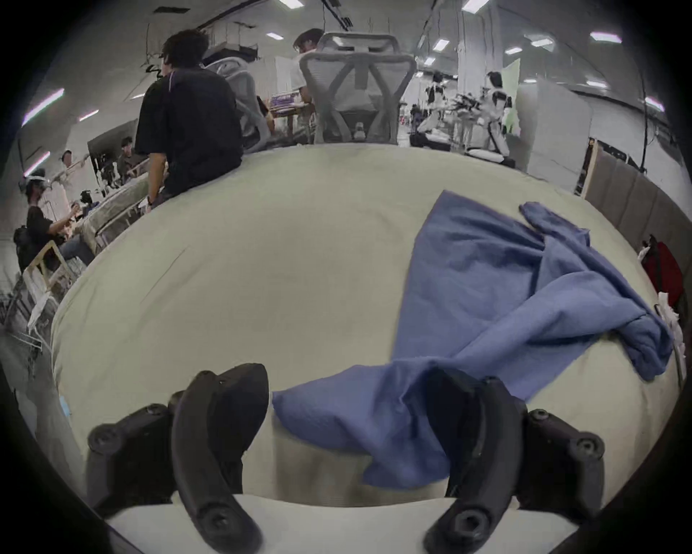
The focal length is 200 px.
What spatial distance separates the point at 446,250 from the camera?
198mm

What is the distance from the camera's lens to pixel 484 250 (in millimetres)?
192

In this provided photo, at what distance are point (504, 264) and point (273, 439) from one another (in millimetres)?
259

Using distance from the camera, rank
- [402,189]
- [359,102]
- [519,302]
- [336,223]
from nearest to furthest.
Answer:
[519,302] → [336,223] → [402,189] → [359,102]

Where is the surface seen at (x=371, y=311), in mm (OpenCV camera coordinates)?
(19, 26, 156)

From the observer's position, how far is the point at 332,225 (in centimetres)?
25.3

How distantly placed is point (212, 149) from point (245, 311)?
73.2cm

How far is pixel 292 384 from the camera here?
11.5 centimetres

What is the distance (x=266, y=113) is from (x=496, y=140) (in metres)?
2.73

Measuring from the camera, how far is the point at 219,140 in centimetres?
54.4

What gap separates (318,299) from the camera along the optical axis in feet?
0.55

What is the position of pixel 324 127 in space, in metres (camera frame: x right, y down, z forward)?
(-0.113, -0.775, 0.871)

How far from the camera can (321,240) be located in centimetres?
22.9

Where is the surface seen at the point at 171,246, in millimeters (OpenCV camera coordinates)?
(-289, -51, 255)

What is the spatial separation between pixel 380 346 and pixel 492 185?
1.730 feet

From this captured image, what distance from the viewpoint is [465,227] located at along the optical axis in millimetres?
231

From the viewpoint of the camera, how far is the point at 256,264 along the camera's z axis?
203 millimetres

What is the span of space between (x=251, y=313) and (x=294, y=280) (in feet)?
0.16

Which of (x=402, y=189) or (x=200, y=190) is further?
(x=200, y=190)

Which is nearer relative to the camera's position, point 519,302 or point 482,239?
point 519,302

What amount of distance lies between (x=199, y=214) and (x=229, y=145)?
1.594 feet

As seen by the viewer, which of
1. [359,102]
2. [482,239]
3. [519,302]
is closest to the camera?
[519,302]

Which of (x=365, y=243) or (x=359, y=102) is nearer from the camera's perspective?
(x=365, y=243)
